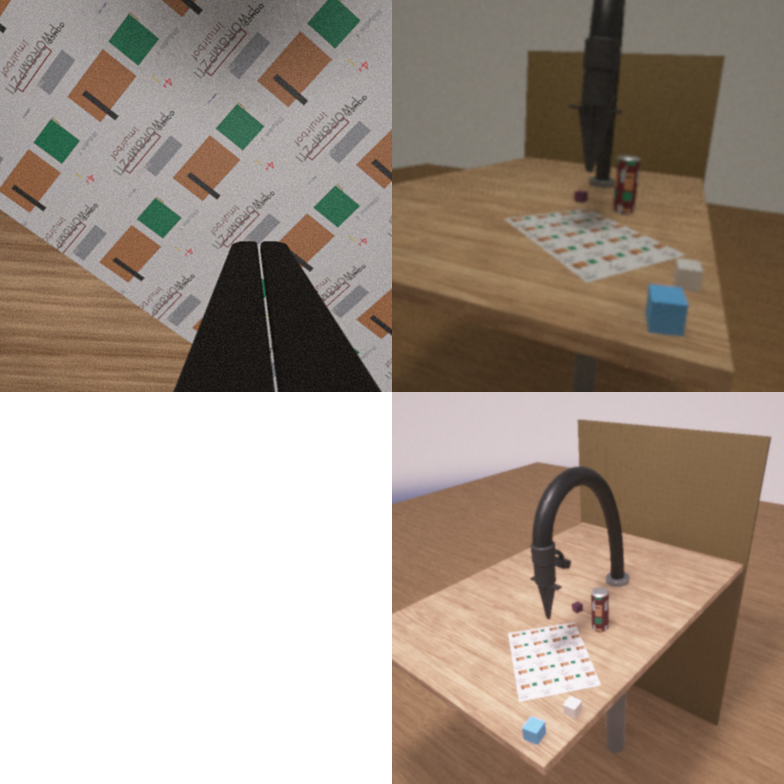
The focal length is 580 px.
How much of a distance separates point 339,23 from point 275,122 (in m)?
0.05

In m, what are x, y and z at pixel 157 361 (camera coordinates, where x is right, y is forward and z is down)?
(-0.020, 0.306, 0.087)

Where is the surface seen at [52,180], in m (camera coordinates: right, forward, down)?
(-0.066, 0.268, -0.007)

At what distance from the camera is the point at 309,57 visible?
238 millimetres

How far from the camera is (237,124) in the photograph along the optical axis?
0.825 ft

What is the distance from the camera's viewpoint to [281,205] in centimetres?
26.5

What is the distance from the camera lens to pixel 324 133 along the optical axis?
0.821 feet

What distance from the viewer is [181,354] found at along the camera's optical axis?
30.3 centimetres

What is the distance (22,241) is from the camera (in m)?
0.28

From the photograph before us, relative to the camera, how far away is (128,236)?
10.92 inches

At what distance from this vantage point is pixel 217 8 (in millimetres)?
233

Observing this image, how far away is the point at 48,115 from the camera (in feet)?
0.84

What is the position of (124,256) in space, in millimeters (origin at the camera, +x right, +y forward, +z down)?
(-35, 282, 29)

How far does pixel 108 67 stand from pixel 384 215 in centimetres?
14.0
